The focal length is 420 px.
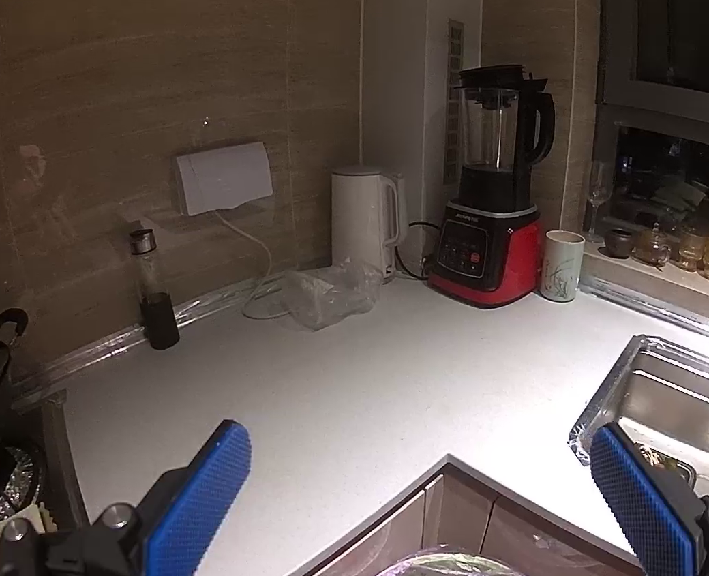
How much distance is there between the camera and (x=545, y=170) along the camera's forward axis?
857 mm

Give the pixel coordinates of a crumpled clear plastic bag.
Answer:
(328,294)

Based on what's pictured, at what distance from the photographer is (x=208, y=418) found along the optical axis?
0.562 meters

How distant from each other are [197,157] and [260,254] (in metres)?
0.272

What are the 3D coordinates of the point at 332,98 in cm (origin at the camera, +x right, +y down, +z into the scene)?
(-6.3, -44.1, 91.1)

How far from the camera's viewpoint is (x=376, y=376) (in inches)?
25.12

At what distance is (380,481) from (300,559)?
0.137 metres

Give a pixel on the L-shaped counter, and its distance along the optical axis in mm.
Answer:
(359, 390), 610 mm

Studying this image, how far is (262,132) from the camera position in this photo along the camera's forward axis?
2.720 feet

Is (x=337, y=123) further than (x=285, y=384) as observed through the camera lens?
Yes

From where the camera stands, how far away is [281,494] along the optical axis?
0.437m

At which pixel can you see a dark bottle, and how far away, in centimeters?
(155,294), 73.2 centimeters

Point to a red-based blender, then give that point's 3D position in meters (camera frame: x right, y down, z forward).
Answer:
[492, 219], at (0.263, -0.135, 0.773)

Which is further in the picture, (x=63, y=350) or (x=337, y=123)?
(x=337, y=123)

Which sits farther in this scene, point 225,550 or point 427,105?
point 427,105

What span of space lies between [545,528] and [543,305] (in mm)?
520

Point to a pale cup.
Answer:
[564, 267]

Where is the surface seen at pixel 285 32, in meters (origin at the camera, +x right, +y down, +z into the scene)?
(-0.165, -0.545, 0.774)

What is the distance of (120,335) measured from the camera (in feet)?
2.418

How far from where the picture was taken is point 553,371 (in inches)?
23.91

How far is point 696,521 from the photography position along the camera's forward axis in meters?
0.054

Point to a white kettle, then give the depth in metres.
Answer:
(363, 223), 0.888 metres

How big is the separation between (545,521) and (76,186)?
873mm
